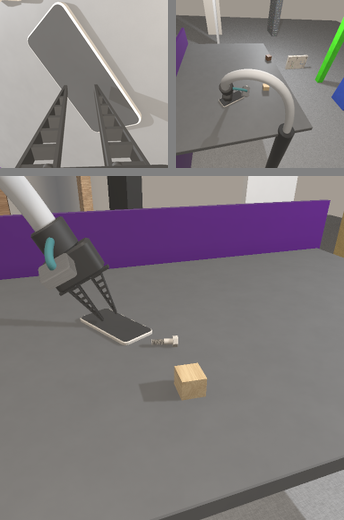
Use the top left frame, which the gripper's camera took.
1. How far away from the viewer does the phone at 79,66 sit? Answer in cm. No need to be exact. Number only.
17
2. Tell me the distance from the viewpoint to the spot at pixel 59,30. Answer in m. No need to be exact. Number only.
0.16
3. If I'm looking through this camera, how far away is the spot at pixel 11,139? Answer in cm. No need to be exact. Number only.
39
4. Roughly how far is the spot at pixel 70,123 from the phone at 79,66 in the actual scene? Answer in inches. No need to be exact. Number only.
4
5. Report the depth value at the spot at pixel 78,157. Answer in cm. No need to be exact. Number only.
28
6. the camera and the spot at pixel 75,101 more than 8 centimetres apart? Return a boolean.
true
